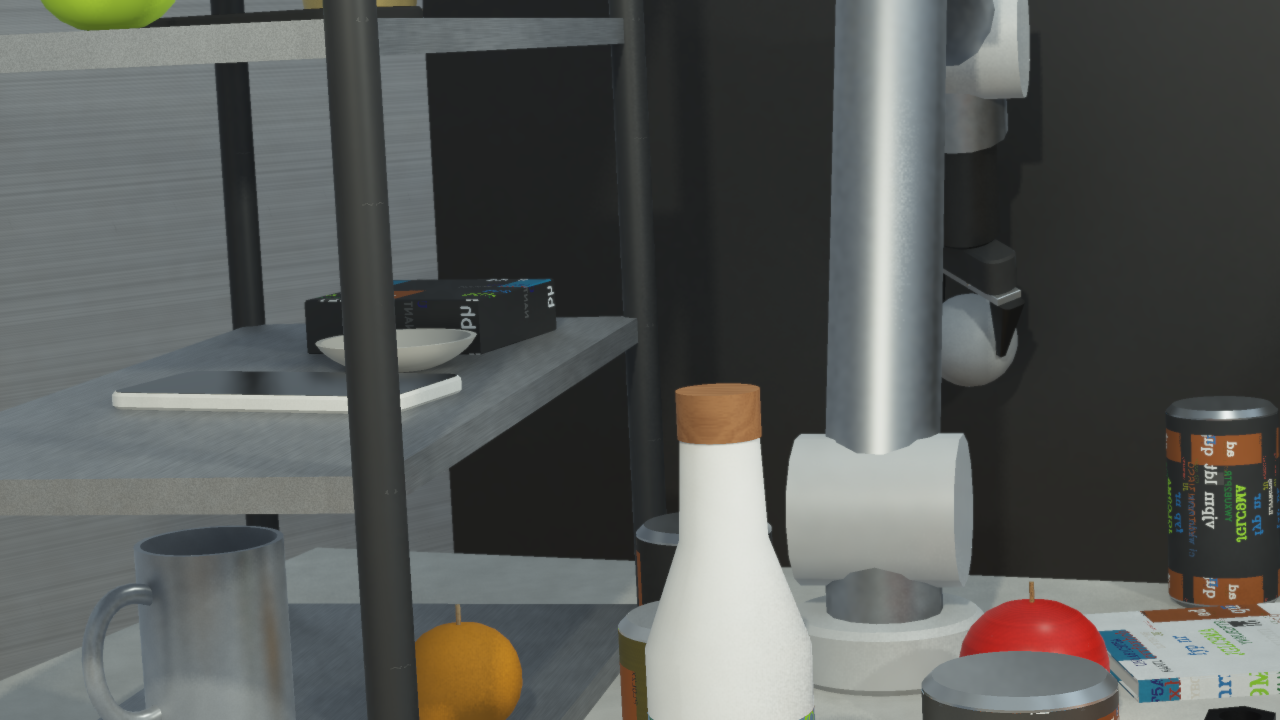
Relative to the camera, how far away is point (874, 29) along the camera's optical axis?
134.9 cm

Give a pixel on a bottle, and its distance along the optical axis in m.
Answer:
[725,579], 0.840 m

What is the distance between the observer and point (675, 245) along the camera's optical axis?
187.0cm

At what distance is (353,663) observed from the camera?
135.4cm

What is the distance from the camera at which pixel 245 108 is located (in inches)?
57.70

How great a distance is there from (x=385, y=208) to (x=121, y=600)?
0.324 metres

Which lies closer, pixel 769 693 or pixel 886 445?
pixel 769 693

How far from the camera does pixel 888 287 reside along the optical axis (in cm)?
131.9

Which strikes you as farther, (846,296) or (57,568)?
(57,568)

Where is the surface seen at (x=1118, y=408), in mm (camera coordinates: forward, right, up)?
(1756, 350, -35)

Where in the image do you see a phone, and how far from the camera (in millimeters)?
[271, 392], 1123 millimeters

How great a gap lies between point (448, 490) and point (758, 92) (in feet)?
7.397

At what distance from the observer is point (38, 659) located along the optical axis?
11.392ft

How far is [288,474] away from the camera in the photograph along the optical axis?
94.8 cm

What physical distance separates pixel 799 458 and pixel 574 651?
0.173 m

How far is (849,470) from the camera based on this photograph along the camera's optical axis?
1299 millimetres

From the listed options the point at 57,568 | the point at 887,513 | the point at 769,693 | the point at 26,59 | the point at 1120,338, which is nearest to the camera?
the point at 769,693

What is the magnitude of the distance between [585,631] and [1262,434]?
41.7cm

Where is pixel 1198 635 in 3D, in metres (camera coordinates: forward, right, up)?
(1.340, 0.311, -0.154)
